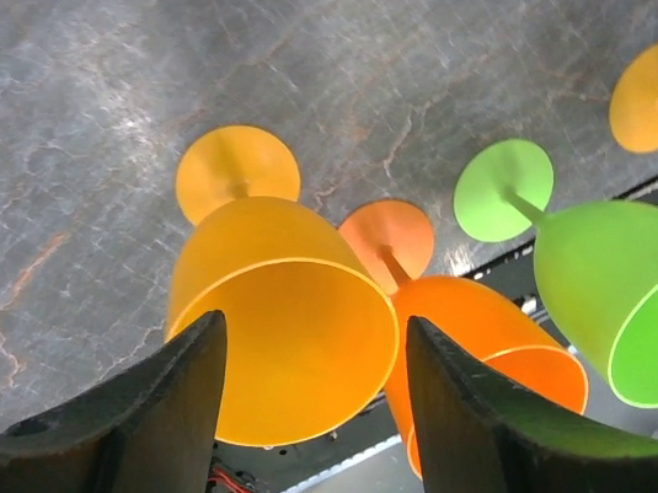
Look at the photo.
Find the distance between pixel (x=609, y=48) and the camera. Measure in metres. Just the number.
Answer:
0.340
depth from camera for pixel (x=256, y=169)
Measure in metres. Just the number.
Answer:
0.321
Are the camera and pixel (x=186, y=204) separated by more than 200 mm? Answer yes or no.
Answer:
Yes
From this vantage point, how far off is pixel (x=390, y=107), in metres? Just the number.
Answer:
0.325
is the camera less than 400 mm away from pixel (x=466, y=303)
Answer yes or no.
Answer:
Yes
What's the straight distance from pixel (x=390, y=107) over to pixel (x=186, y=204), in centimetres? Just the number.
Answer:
13.7
